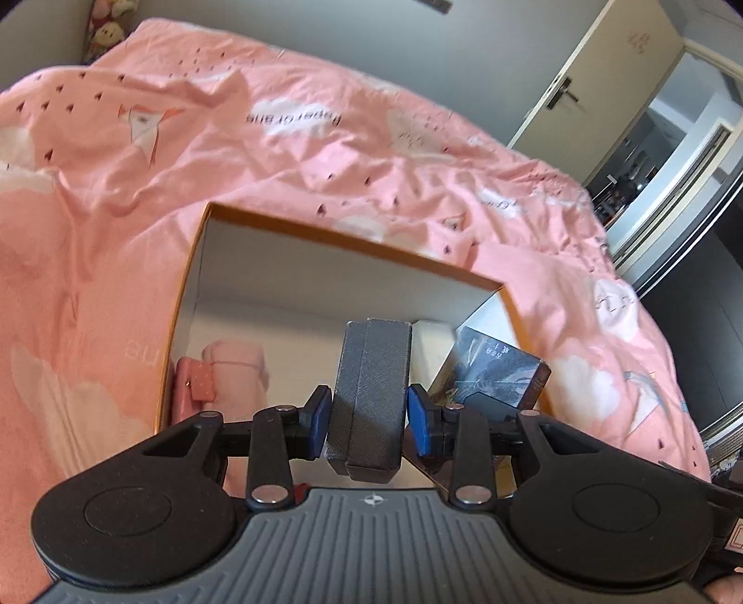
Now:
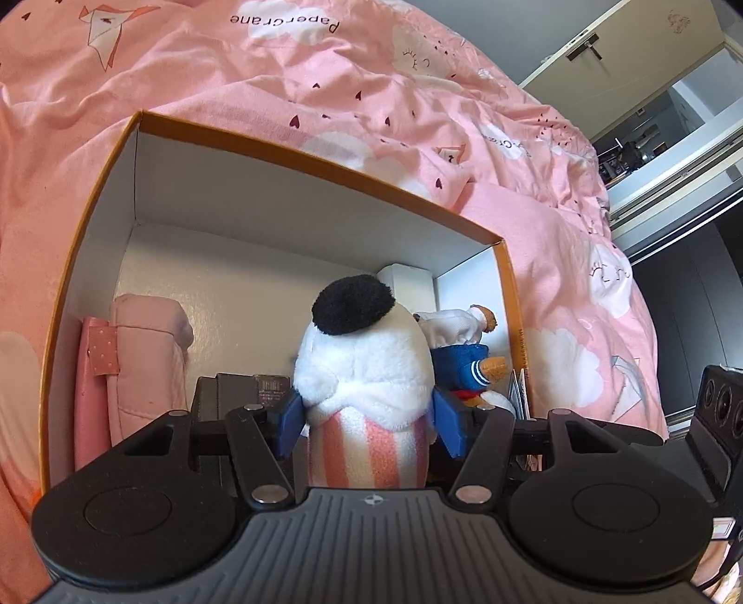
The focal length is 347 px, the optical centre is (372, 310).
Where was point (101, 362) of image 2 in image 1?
[199, 390]
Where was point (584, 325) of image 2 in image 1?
[594, 351]
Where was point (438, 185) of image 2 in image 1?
[446, 251]
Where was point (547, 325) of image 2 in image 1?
[558, 354]
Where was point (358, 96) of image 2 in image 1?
[367, 182]
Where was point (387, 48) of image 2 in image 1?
[384, 133]
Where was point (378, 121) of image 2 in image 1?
[387, 202]
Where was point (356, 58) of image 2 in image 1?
[360, 146]
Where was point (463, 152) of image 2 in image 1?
[464, 219]
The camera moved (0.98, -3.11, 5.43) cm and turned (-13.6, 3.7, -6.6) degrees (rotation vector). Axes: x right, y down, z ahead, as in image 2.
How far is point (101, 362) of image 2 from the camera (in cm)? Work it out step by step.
Same point in image 1: (199, 390)
Lens distortion: too large to triangulate
Depth ≈ 11.9 cm
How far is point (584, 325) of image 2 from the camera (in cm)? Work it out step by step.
Same point in image 1: (594, 351)
Lens distortion: too large to triangulate
Depth ≈ 40.7 cm
